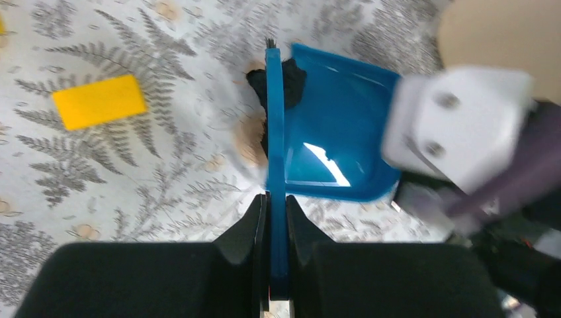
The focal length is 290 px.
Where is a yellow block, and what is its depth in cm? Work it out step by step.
Location: (106, 101)
Endpoints: (94, 82), (104, 122)
Span in the image = √((104 − 94)² + (122 − 82)²) = 41 px
True span ≈ 2.6 cm
Distance = focal length × true span / span in the image = 290 × 2.6 / 41 = 18.4 cm
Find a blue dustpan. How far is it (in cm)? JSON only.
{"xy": [326, 162], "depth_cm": 26.0}
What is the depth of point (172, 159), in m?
0.23
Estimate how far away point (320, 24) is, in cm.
25.2
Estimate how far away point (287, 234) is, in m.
0.10
